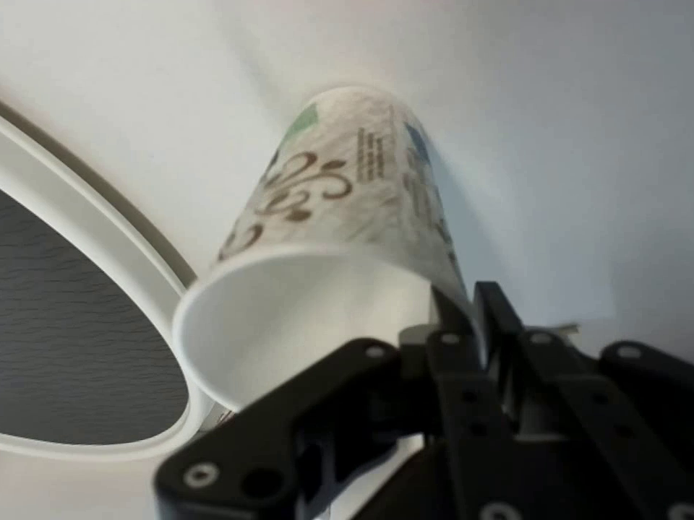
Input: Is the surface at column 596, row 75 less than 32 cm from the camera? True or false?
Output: true
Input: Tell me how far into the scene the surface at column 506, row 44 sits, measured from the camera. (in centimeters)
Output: 19.2 cm
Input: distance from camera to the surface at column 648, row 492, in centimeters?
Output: 7.1 cm
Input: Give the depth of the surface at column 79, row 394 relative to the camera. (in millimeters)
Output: 446 mm
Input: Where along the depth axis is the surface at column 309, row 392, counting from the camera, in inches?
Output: 4.2 in
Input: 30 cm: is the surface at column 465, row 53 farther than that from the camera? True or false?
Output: false
